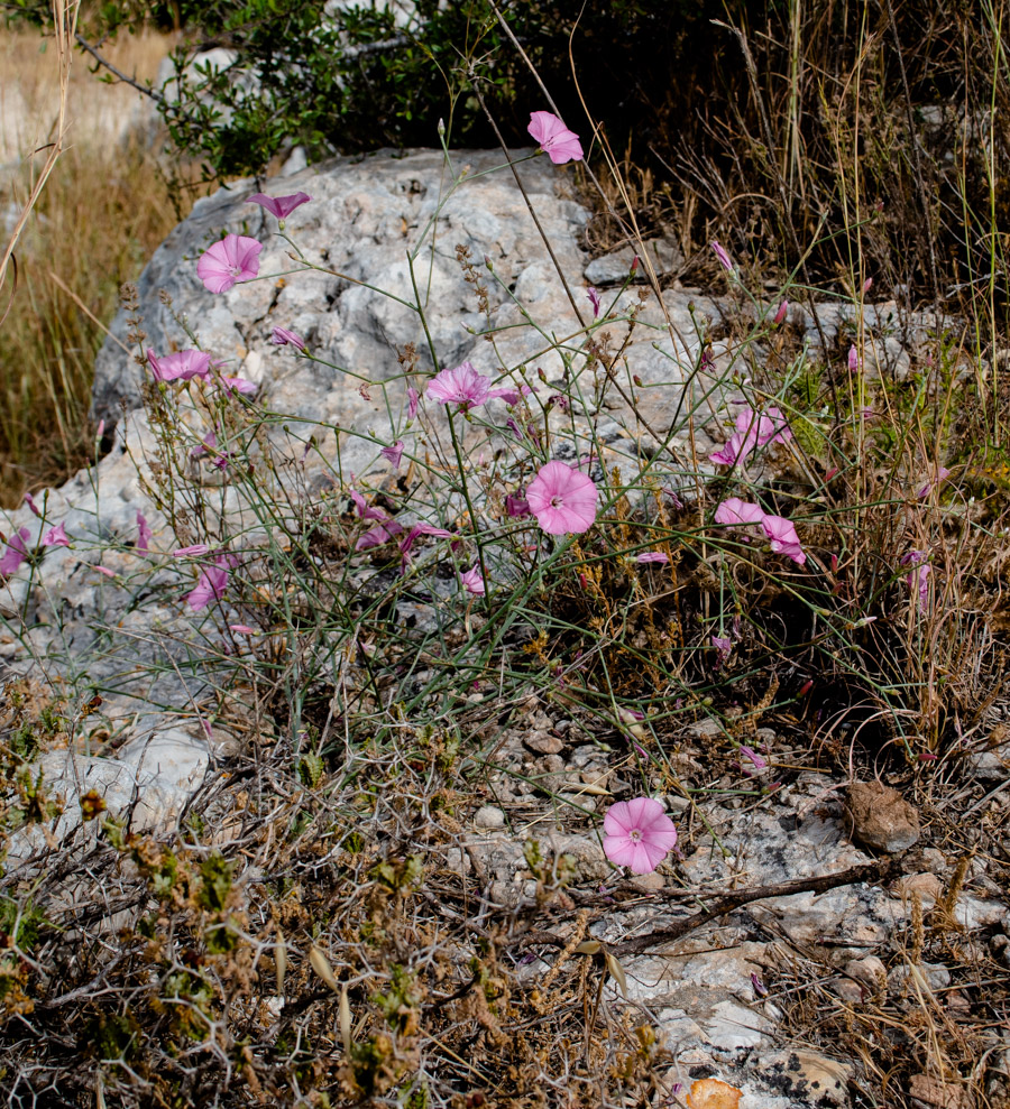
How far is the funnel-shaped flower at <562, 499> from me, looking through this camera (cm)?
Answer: About 60.5 cm.
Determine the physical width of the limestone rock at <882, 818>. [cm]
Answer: About 4.3 cm.
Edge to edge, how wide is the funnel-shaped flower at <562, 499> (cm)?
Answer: About 3.7 cm.
